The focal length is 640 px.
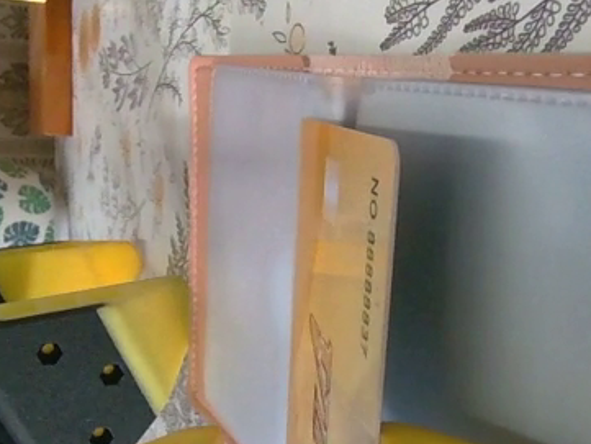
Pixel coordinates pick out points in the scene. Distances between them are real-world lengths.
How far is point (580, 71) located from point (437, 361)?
0.05 meters

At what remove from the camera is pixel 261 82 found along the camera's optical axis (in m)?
0.16

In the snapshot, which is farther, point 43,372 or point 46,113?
point 46,113

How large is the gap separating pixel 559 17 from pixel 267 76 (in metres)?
0.08

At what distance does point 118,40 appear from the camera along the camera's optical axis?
0.32 meters

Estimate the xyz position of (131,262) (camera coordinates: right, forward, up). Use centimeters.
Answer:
(-7.1, 27.8, -1.8)

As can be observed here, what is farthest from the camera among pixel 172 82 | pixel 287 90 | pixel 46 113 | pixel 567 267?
pixel 46 113

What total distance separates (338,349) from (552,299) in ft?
0.11

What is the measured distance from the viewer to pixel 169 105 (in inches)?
9.56

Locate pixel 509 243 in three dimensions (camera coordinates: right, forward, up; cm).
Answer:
(3.0, 8.9, -0.3)

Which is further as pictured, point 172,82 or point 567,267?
point 172,82

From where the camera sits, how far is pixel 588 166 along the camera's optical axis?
0.255 feet

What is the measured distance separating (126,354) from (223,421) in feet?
0.12

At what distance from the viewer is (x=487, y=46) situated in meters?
0.10

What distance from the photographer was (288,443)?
121 millimetres

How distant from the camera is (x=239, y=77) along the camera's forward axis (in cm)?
16.9

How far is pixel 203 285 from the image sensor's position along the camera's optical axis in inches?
7.76

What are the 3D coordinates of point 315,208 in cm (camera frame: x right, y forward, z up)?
(0.3, 11.0, 0.2)

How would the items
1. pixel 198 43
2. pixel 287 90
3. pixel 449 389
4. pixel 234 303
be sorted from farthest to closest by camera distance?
pixel 198 43 → pixel 234 303 → pixel 287 90 → pixel 449 389

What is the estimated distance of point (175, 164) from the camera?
23.9 cm

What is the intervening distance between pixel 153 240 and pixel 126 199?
51 mm

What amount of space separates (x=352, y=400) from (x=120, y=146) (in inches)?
10.02

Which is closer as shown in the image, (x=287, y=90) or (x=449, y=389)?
(x=449, y=389)
